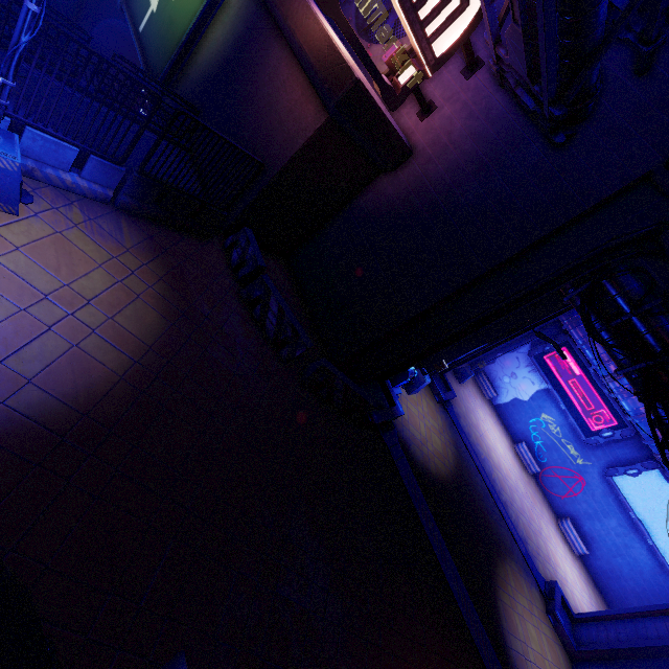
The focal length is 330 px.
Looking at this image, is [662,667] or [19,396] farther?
[662,667]

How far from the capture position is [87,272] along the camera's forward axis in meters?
6.49

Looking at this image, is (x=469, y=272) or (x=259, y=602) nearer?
(x=259, y=602)

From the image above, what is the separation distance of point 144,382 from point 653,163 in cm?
1142

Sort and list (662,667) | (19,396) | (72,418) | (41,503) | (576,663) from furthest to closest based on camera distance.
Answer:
(576,663), (662,667), (72,418), (19,396), (41,503)

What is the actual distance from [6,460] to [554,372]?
95.4 ft

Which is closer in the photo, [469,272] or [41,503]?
[41,503]

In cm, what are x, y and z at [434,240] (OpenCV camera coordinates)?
(292, -274, 980)

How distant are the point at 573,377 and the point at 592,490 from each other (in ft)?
26.5

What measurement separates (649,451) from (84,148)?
106 feet

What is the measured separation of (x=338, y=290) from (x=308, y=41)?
22.0ft

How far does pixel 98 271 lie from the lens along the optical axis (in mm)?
6691

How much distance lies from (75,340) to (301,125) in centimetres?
744

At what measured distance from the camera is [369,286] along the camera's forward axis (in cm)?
1091

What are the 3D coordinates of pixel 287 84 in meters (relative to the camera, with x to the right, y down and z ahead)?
(-1.30, -7.00, 9.35)

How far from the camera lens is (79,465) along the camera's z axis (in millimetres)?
4867

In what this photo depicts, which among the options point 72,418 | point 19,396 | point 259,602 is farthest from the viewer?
point 259,602

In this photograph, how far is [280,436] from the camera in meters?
8.11

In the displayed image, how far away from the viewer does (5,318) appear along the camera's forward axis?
5105mm

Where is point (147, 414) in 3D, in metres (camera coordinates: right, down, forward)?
(-3.34, 1.43, 5.98)

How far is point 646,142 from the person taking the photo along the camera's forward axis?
7.29 m

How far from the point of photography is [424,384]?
1520cm

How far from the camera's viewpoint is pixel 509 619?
468 inches
